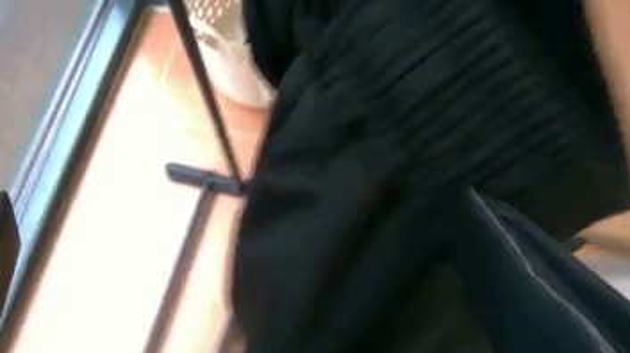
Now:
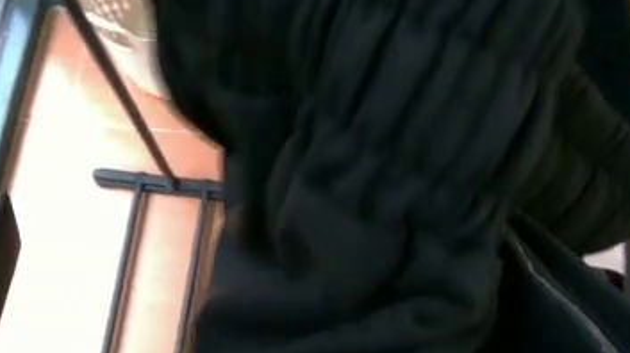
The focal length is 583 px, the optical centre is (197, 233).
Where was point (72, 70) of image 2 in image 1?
[159, 66]
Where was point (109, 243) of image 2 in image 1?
[171, 234]
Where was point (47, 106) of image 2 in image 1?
[130, 97]
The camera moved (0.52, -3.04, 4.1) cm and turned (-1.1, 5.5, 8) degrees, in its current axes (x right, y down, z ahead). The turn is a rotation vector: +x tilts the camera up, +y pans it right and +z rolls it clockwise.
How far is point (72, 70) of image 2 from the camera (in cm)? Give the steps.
Same point in image 1: (159, 66)
Lens distortion: small
With the camera's turn undone = (159, 66) rotated by (1.1, -5.5, -8) degrees = (78, 63)
Disparity in y = 63 − 70 = -7 px, too small to triangulate
Depth ≈ 149.3 cm
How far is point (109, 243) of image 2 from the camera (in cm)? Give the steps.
Same point in image 1: (171, 234)
Lens distortion: small
With the camera's turn undone = (171, 234) rotated by (1.1, -5.5, -8) degrees = (114, 230)
Disparity in y = 230 − 243 = -13 px
Pixels from centre = 230 − 233 = -3 px
Depth = (focal length × move down − pixels from centre × move ahead) / disparity = (583 × (-3.04) − (-3) × 4.1) / (-13) = (-1772.32 − (-12.3)) / (-13) = -1760.02 / (-13) = 135.4 cm
